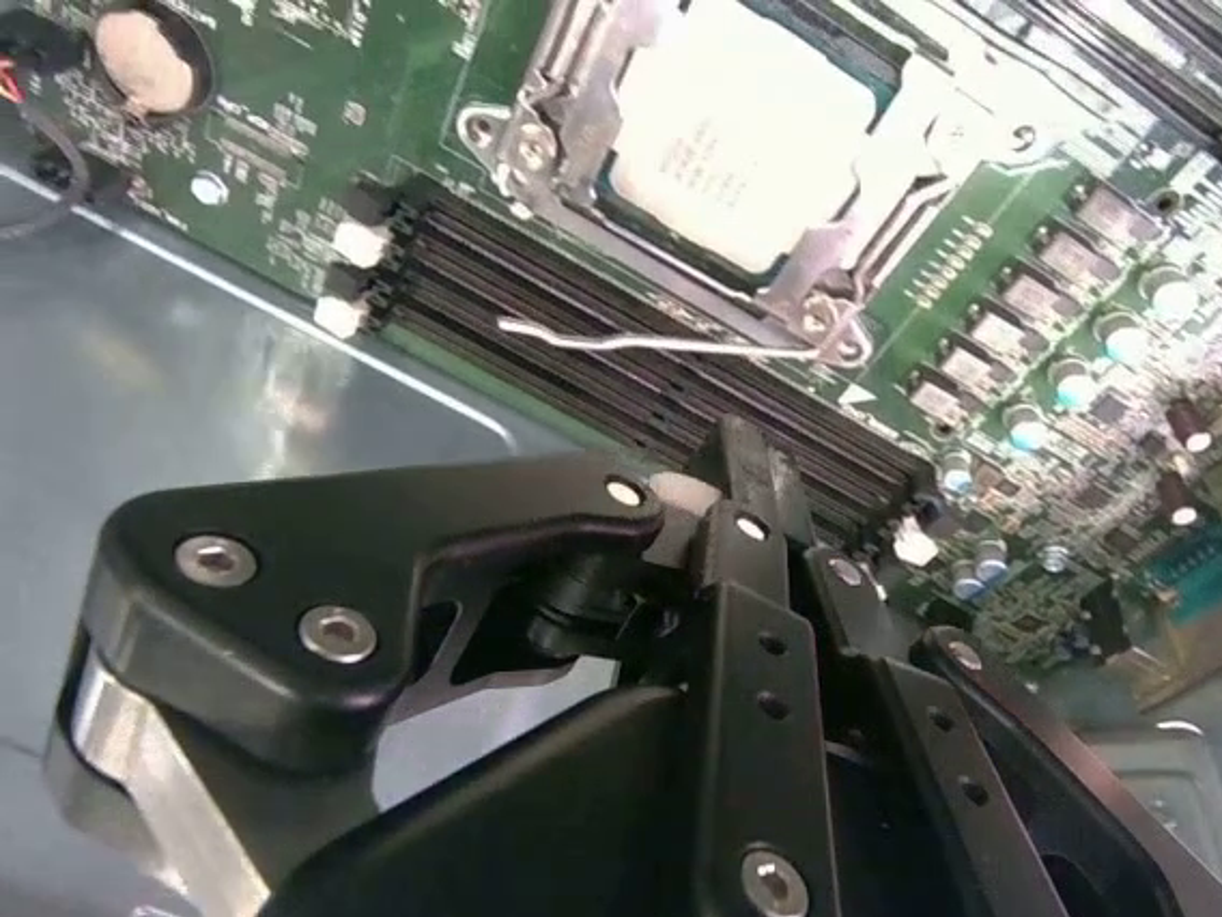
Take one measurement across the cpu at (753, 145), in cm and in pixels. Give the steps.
Real size ~ 4.8 cm
Edge pixels: (631, 66), (839, 201)
Size in pixels = sqrt((839 - 631)**2 + (201 - 66)**2) = 248 px
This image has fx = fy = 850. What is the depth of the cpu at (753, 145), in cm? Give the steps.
Distance = focal length * real size / size in pixels = 850 * 4.8 / 248 = 16.5 cm
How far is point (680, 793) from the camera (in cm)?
7.2
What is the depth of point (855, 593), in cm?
12.1
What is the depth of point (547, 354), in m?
0.212
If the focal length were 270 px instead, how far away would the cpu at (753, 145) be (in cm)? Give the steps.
Distance = focal length * real size / size in pixels = 270 * 4.8 / 248 = 5.2 cm
